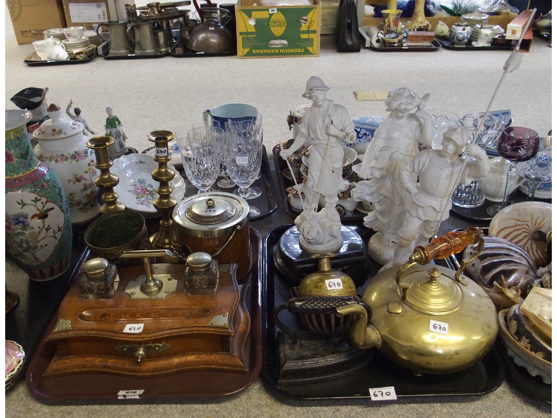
How far does the black serving tray near x=376, y=363 lie from the point of view of this shot?
About 0.983m.
